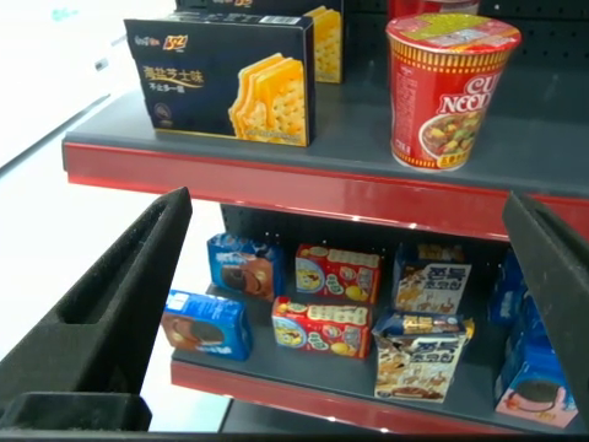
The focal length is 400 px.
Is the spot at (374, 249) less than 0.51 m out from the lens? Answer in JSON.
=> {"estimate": false}
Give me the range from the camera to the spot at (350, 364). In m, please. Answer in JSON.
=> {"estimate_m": 0.602}
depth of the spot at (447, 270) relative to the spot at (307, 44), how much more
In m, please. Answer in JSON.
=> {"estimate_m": 0.271}
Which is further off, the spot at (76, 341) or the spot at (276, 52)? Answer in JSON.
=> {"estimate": "spot at (276, 52)"}
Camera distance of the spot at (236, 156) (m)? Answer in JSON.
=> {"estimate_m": 0.311}
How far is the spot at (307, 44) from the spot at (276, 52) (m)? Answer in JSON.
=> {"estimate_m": 0.024}
